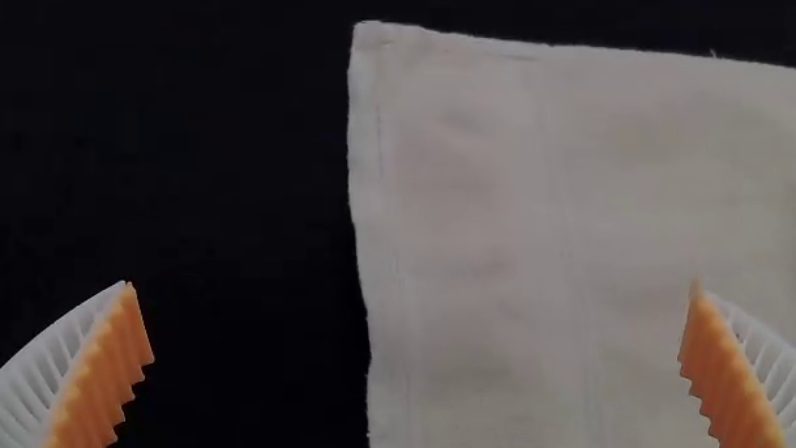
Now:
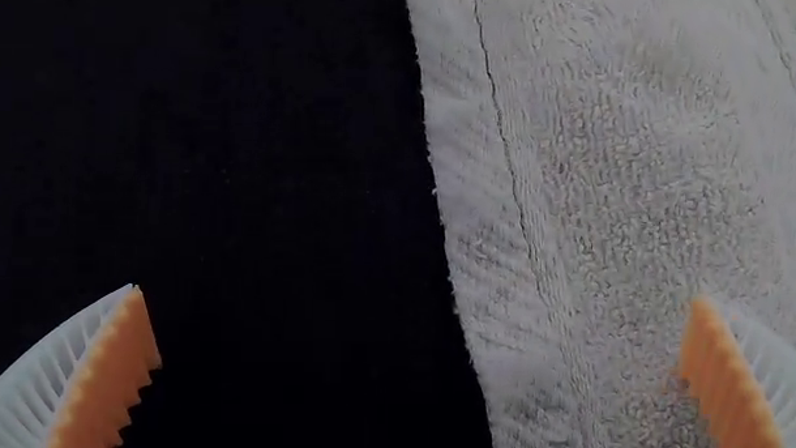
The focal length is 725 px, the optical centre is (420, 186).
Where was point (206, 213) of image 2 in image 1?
[251, 158]
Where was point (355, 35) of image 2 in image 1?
[323, 94]
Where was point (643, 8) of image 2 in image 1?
[461, 95]
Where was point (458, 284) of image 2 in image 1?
[354, 200]
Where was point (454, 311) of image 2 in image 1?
[351, 211]
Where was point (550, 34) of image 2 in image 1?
[411, 103]
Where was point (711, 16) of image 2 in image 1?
[499, 102]
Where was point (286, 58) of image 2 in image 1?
[291, 99]
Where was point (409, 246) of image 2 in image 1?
[335, 183]
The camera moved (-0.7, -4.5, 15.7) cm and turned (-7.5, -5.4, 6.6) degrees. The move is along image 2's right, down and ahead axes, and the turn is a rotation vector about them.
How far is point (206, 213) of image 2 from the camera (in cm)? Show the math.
In image 1: (251, 158)
Lens distortion: too large to triangulate
Depth ≈ 11.6 cm
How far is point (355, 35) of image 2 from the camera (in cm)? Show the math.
In image 1: (323, 94)
Lens distortion: small
With the camera's turn undone = (323, 94) rotated by (7.5, 5.4, -6.6) degrees = (375, 5)
Parallax in y = 5 - 35 = -30 px
Pixels from centre = 5 - 186 = -181 px
Depth = (focal length · move down - pixels from centre · move ahead) / parallax = (725 · (-4.5) - (-181) · 15.7) / (-30) = (-3262.5 - (-2841.7)) / (-30) = -420.8 / (-30) = 14.0 cm
